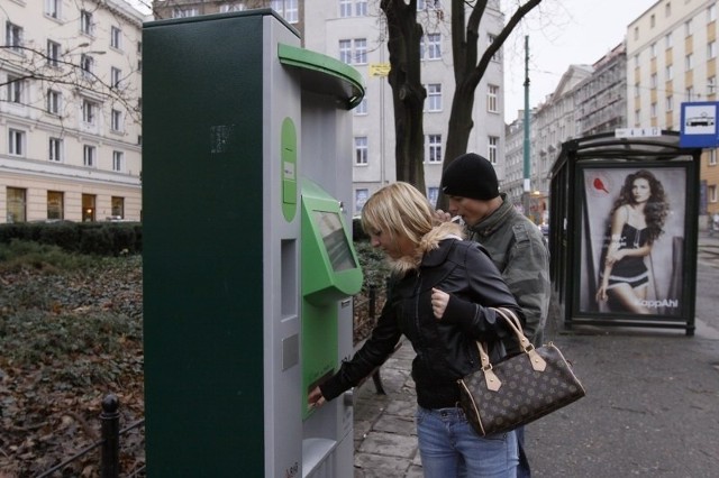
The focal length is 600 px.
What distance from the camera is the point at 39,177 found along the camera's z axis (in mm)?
33969

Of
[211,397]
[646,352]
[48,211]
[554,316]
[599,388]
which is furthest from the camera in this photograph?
[48,211]

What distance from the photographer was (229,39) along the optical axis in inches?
74.8

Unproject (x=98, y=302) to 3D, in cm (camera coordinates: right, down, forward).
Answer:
(-344, 84, 792)

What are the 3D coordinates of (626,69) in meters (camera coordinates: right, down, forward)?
(27.43, -17.50, 61.88)

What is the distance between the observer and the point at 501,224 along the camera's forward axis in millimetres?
2604

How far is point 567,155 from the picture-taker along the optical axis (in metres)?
7.85

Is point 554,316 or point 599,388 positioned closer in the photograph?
point 599,388

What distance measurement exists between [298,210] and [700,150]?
6.89m

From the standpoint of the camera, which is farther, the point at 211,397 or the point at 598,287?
the point at 598,287

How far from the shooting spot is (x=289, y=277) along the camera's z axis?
2049 millimetres

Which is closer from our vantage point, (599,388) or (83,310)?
(599,388)

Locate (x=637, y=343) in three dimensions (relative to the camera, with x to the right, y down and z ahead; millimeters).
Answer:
(3364, 1271, 7281)

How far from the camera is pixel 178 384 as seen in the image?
2.02 metres

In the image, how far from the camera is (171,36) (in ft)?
6.46

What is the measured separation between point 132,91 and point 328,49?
3100 centimetres

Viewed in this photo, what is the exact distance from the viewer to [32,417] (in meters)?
3.87

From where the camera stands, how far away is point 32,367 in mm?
4996

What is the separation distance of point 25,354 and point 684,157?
764 cm

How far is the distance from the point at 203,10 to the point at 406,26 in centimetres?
371

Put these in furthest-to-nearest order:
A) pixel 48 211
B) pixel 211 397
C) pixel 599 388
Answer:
pixel 48 211, pixel 599 388, pixel 211 397

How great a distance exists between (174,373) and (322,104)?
1.18m

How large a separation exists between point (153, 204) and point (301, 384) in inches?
31.6
